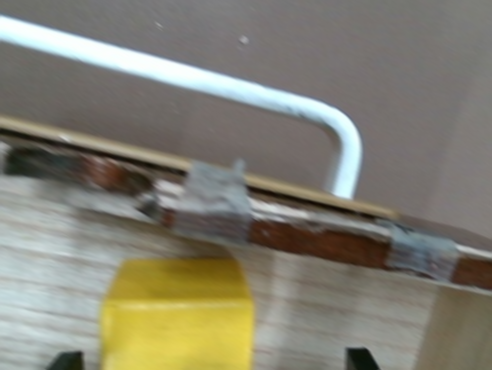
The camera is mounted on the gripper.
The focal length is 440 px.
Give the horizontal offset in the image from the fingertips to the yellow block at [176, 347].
0.4 in left.
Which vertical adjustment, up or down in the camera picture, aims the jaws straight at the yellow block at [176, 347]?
Up.
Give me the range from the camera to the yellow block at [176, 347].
5.6 in.
